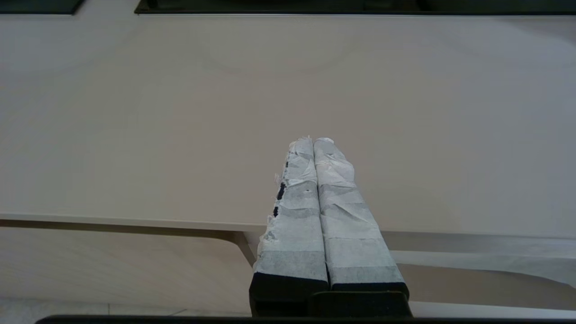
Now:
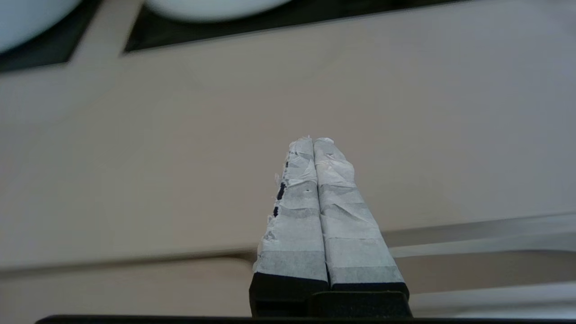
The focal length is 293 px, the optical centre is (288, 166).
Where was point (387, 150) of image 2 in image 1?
[391, 150]
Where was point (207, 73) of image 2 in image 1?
[218, 47]
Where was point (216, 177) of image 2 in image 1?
[216, 152]
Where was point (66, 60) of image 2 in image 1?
[73, 12]
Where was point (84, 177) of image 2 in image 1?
[78, 133]
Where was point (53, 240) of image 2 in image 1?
[38, 192]
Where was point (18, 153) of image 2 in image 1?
[9, 99]
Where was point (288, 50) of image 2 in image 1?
[304, 37]
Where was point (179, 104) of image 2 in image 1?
[186, 74]
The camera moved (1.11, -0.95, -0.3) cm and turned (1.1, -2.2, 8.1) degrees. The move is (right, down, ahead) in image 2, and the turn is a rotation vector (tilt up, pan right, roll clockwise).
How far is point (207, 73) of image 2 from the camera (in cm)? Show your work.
Match in image 1: (218, 47)
Lens distortion: small
Without the rotation = (218, 47) rotated by (-1.1, 2.2, -8.1) degrees = (215, 65)
Parallax in x = 215 - 207 = 8 px, too small to triangulate
Estimated depth ≈ 36.0 cm
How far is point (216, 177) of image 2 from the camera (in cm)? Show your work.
Match in image 1: (216, 152)
Lens distortion: small
Without the rotation = (216, 152) rotated by (-1.1, 2.2, -8.1) degrees = (227, 167)
Parallax in x = 227 - 216 = 11 px
Pixels from centre = 227 - 288 = -61 px
Depth = (focal length × move right - pixels from centre × move ahead) / parallax = (293 × 1.11 - (-61) × (-0.3)) / 11 = (325.23 - 18.3) / 11 = 306.93 / 11 = 27.9 cm
